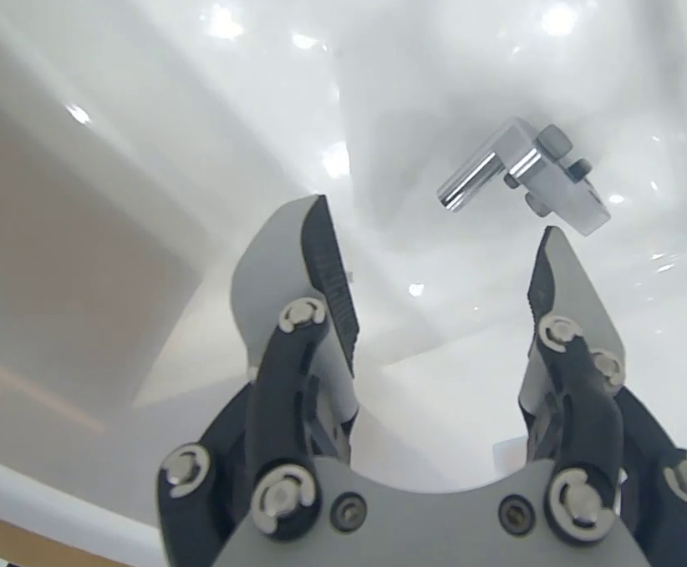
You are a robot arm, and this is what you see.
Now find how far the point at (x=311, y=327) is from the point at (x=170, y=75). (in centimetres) Around 9.3 centimetres
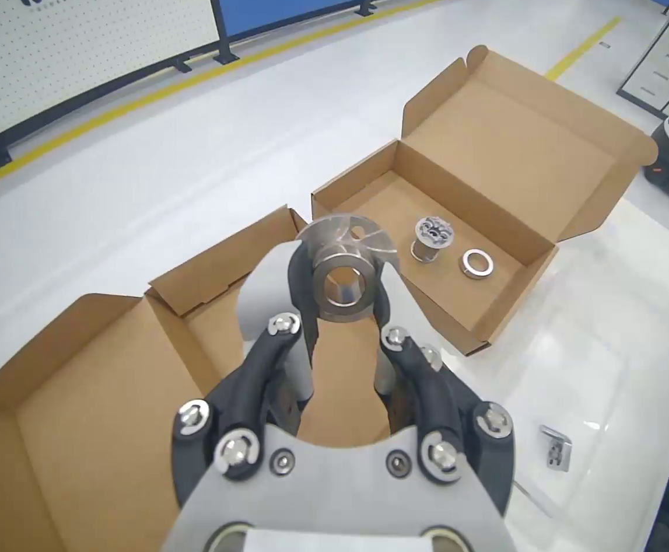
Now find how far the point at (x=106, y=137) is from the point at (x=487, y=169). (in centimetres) Around 180.5 centimetres
